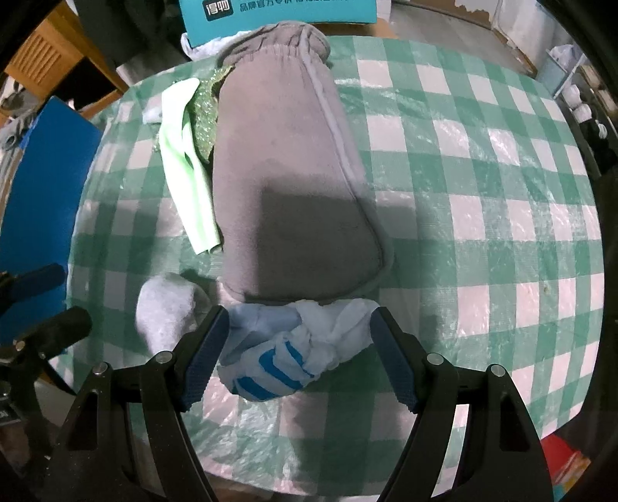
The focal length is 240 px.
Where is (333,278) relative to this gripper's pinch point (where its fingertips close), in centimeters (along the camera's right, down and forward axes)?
(1.8, -2.0, 0.6)

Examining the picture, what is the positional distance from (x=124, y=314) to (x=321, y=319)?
0.175m

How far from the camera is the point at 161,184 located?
0.184 m

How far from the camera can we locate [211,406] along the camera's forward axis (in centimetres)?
13.5

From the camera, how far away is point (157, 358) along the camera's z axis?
68 mm

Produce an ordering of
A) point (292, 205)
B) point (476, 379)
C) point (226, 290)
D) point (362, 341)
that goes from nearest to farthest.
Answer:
point (476, 379) → point (362, 341) → point (292, 205) → point (226, 290)

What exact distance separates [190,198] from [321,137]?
97 mm

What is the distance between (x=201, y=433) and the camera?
12.8 centimetres

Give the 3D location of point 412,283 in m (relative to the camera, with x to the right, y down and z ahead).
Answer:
(0.075, 0.022, 0.144)

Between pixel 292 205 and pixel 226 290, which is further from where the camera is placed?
pixel 226 290

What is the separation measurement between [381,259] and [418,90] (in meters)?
0.164

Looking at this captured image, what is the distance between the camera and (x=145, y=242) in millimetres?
176

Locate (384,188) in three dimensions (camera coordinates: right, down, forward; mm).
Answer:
(61, -44, 160)

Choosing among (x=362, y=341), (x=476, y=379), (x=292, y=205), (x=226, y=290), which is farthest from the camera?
(x=226, y=290)

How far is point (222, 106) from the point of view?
0.437 feet

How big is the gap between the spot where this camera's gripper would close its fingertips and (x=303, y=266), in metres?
0.028

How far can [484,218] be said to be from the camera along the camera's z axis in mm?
141

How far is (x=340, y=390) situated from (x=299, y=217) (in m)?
0.110

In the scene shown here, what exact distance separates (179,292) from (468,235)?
200 mm

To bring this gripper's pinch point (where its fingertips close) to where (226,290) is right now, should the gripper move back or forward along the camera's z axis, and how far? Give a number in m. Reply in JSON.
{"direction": "forward", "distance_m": 0.030}

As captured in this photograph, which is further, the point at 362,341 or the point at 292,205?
the point at 292,205

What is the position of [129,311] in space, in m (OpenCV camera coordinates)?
(-0.147, 0.054, 0.164)

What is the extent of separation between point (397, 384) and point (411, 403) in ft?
0.044

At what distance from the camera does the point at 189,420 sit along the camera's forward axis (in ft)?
0.433

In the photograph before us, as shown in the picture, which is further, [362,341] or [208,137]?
[208,137]

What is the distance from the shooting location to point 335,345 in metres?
0.109

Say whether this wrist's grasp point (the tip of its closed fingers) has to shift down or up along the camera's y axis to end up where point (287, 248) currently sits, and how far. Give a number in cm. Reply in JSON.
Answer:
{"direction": "up", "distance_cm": 3.7}
